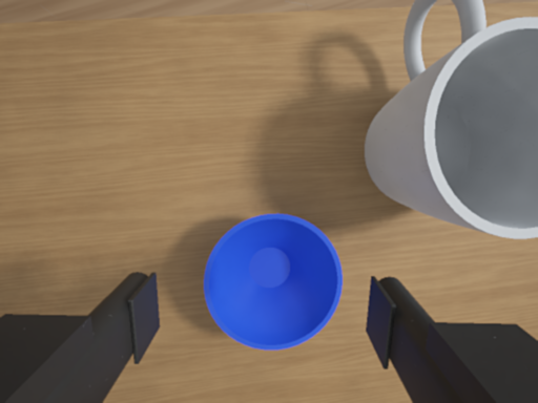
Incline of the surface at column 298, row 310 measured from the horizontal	52°
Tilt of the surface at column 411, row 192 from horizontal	86°
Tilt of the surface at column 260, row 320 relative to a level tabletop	53°
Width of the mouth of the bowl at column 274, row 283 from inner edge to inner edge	7.8 cm
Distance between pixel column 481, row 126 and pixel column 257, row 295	19.2 cm
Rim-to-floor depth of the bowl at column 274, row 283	3.2 cm
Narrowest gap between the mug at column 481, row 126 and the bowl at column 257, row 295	4.9 cm
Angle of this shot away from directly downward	6°
